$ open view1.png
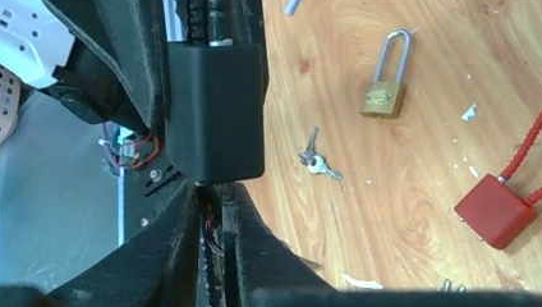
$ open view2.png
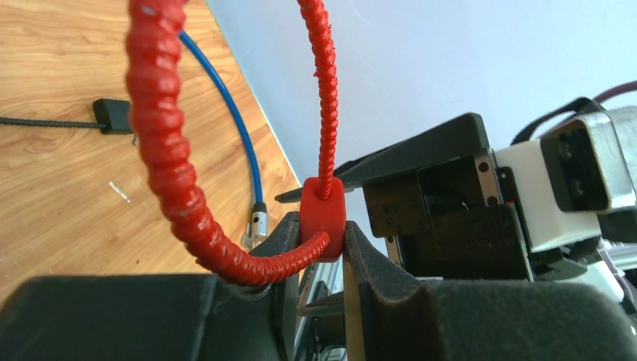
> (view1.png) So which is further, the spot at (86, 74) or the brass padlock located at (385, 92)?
The spot at (86, 74) is the more distant one.
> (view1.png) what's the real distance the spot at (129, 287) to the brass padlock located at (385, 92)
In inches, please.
Somewhere around 14.3 in.
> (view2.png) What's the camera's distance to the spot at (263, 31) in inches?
Its depth is about 26.5 in.
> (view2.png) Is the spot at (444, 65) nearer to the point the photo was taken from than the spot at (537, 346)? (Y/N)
N.
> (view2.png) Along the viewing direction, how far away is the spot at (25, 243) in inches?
Depth: 9.3 in.
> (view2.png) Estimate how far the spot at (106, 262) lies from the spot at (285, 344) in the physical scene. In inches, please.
~10.3 in
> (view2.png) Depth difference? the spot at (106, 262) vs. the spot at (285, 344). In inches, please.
7.4 in farther.
